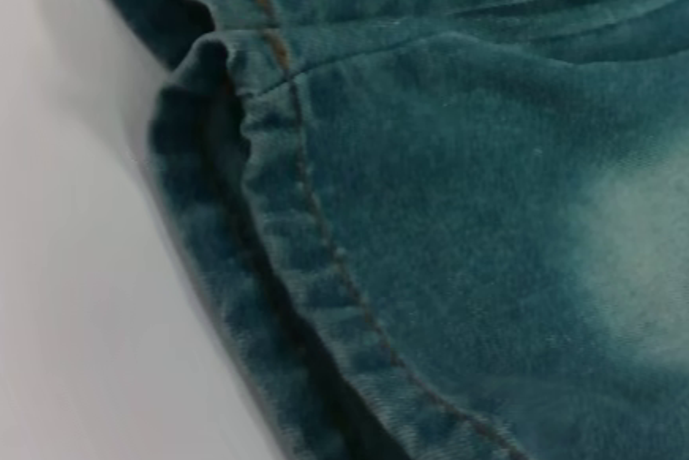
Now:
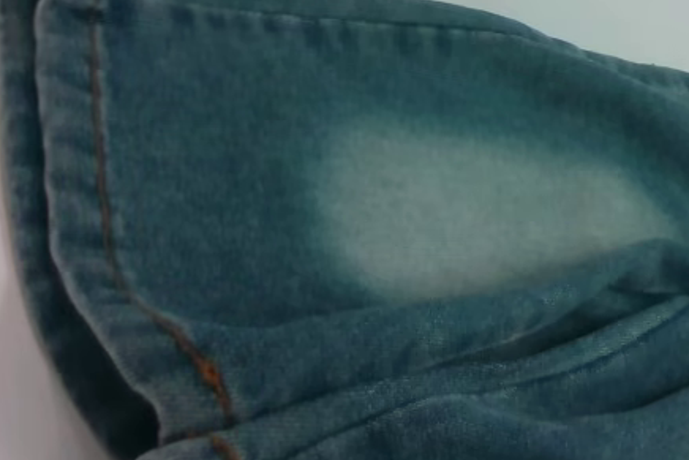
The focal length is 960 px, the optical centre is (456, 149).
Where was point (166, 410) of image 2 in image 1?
[218, 9]
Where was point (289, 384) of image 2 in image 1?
[322, 6]
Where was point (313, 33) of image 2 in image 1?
out of view
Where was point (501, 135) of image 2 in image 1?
out of view
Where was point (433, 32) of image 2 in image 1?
out of view
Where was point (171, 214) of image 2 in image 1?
out of view
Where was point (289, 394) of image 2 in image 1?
[323, 14]
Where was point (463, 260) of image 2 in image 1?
out of view
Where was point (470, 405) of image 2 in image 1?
[486, 42]
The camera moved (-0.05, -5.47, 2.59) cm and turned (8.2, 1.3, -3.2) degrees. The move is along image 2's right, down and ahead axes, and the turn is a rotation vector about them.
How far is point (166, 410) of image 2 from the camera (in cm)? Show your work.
In image 1: (218, 9)
Lens distortion: small
Without the rotation = (218, 9) rotated by (-8.2, -1.3, 3.2) degrees = (202, 133)
Shift in y = 133 − 410 = -277 px
Pixels from centre = 133 − 149 = -16 px
Depth = (focal length × move down − pixels from centre × move ahead) / shift = (960 × (-5.47) − (-16) × 2.59) / (-277) = (-5251.2 − (-41.44)) / (-277) = -5209.76 / (-277) = 18.8 cm
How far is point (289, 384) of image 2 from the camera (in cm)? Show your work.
In image 1: (322, 6)
Lens distortion: small
Without the rotation = (322, 6) rotated by (-8.2, -1.3, 3.2) degrees = (306, 136)
Shift in y = 136 − 384 = -248 px
Pixels from centre = 136 − 149 = -13 px
Depth = (focal length × move down − pixels from centre × move ahead) / shift = (960 × (-5.47) − (-13) × 2.59) / (-248) = (-5251.2 − (-33.67)) / (-248) = -5217.53 / (-248) = 21.0 cm
